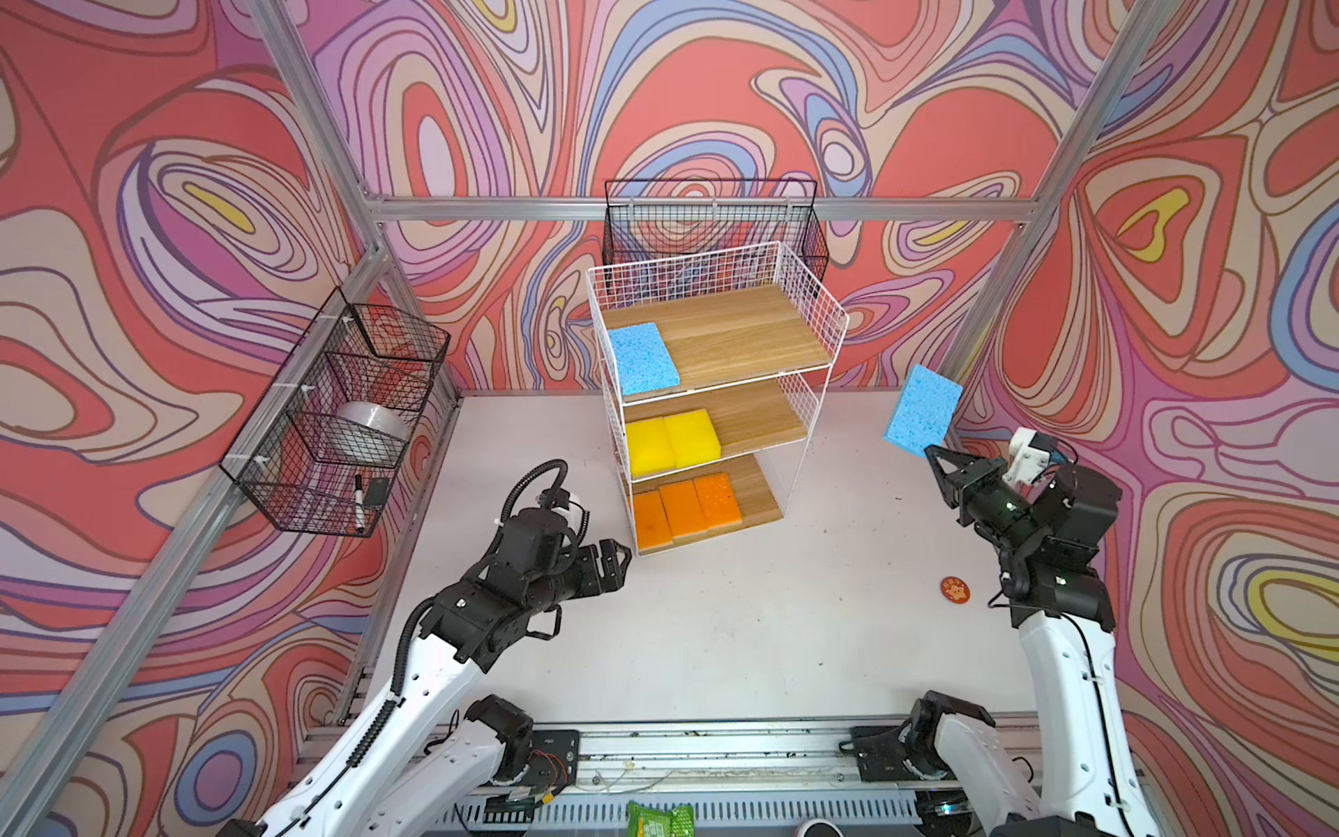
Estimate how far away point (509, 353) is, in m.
1.190
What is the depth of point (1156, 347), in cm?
71.5
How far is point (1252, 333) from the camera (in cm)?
59.8
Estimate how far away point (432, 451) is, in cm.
116.9
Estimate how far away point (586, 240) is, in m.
0.988
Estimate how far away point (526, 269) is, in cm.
103.6
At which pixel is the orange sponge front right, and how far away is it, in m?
(717, 495), 1.010 m
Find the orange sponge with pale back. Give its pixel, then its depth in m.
(654, 532), 0.962 m
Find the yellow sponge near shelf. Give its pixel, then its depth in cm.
(650, 450), 77.9 cm
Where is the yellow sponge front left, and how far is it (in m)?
(692, 435), 0.794 m
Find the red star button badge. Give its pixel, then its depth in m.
(951, 586), 0.924 m
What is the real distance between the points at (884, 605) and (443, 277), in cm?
105.8
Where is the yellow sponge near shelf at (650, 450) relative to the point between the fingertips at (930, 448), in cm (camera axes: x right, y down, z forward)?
-39.9, 0.4, 5.5
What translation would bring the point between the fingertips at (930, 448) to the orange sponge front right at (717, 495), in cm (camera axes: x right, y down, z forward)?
-27.8, 9.8, 28.7
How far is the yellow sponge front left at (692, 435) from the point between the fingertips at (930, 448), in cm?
34.3
